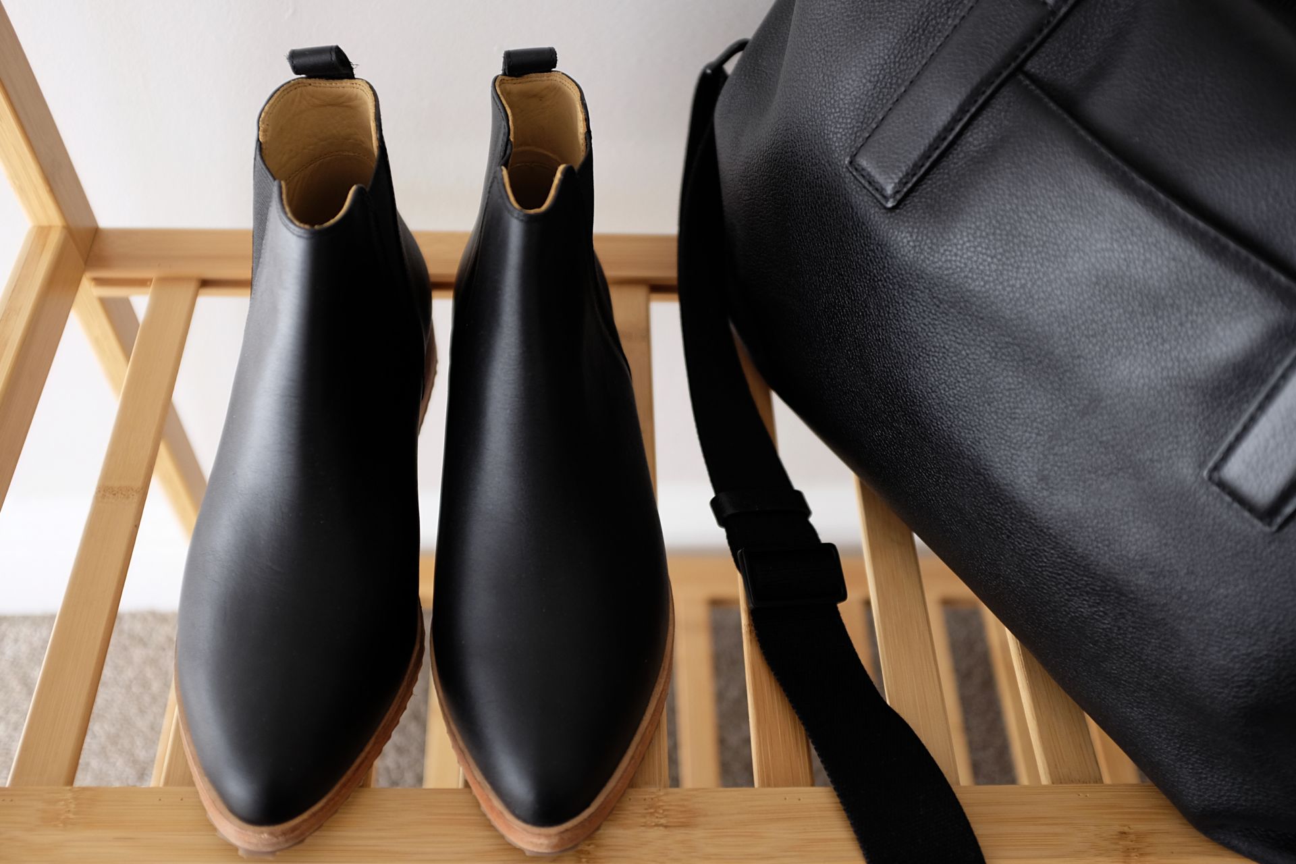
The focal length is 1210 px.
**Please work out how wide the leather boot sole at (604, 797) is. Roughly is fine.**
Best guess: 0.09 meters.

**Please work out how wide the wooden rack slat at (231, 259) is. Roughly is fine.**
Best guess: 0.03 meters.

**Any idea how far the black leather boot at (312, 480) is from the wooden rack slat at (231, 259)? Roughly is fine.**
Looks like 0.20 meters.

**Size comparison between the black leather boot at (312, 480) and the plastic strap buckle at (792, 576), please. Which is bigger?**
Probably the black leather boot.

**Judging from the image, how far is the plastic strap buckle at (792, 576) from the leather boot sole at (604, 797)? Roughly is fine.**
I'd say 0.13 meters.

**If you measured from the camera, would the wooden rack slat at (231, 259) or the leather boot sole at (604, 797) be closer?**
The leather boot sole, by the look of it.

